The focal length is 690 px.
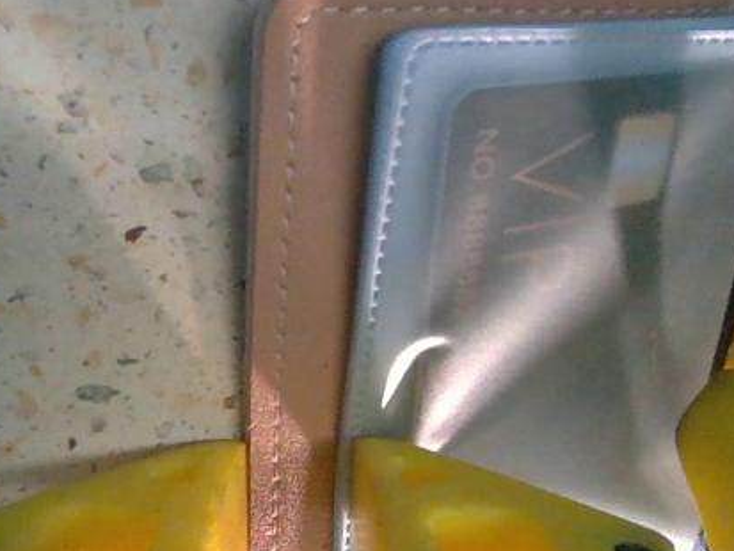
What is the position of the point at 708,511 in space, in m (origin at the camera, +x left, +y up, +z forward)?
(-0.043, -0.030, 0.096)

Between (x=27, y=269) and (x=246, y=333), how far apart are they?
0.026 metres

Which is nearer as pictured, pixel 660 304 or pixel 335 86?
pixel 335 86

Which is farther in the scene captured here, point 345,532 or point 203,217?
point 345,532

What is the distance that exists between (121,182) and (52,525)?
3.4cm

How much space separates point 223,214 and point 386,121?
2.0 cm

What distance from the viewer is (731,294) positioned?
10.4 cm

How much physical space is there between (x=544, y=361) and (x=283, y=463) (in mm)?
36

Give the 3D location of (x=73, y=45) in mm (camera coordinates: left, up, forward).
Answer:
(28, 22, 62)

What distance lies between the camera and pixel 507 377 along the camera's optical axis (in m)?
0.093

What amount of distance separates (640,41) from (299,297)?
0.048 m

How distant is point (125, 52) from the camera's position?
0.210 ft

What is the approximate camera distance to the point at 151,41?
6.4cm

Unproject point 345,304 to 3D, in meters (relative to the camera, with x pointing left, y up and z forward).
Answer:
(0.003, -0.003, 0.081)

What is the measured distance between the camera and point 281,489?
3.55 inches

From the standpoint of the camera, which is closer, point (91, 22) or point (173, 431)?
point (91, 22)

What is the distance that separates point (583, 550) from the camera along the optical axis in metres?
0.066

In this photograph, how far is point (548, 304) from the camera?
90mm

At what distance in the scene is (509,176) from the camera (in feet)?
0.262

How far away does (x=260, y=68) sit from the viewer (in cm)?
6.6
